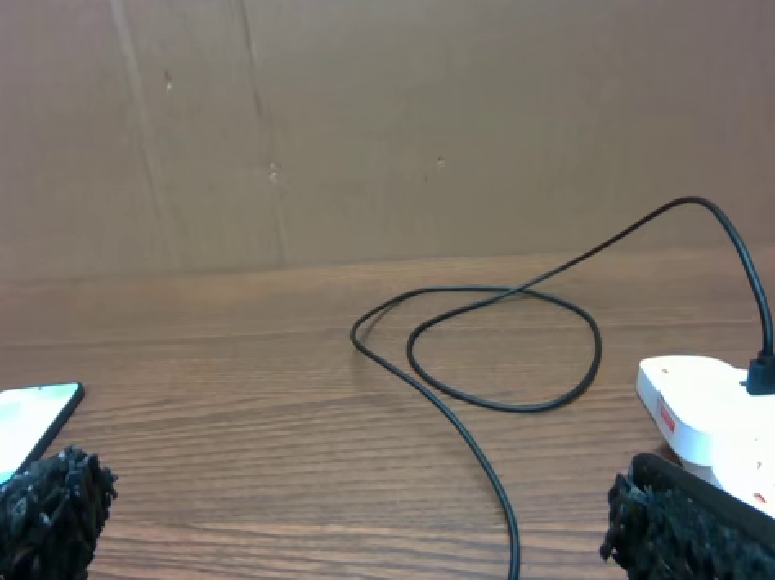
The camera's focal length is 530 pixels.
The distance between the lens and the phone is 0.386 metres.
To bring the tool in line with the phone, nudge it left.
